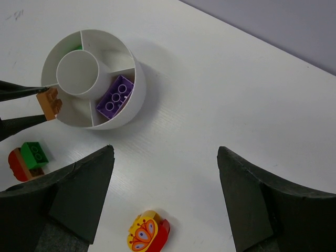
Please estimate how far the purple lego near [115, 96] lies ahead of the gripper tips along its pointing axis.

About 150 mm.

I need the distance from the fingertips to the white bowl near [126, 117].

I estimate 186 mm.

Align with the purple lego near [115, 96]: left or right?

For the purple lego near [115, 96], it's left.

If I'm looking through this camera, how far away is the yellow-and-red butterfly lego near [149, 231]?

Its depth is about 337 mm.

